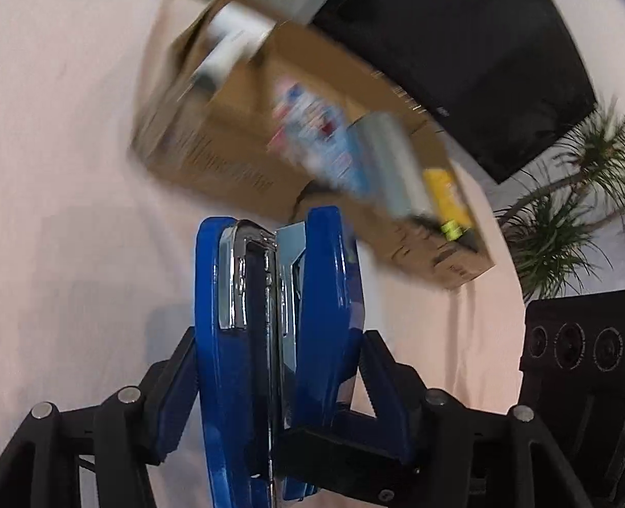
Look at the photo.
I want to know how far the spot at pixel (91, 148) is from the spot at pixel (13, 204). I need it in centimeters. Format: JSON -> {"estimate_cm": 7.7}
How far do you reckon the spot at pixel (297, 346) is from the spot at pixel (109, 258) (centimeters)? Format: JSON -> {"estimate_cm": 13.8}
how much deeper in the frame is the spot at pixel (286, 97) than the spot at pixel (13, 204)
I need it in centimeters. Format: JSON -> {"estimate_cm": 18.7}
